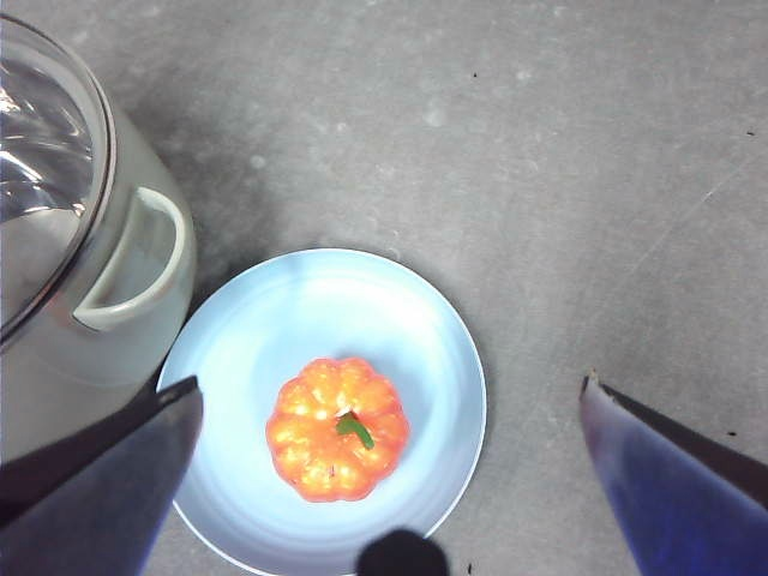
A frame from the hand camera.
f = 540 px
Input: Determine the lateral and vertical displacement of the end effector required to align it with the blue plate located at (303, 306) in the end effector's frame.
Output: 6.2 centimetres to the left, 7.6 centimetres down
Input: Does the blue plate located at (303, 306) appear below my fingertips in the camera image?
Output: no
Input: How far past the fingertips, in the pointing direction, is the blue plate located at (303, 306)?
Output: about 22.9 centimetres
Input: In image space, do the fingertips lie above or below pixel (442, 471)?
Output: above
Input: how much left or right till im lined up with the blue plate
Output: 6.2 centimetres to the left
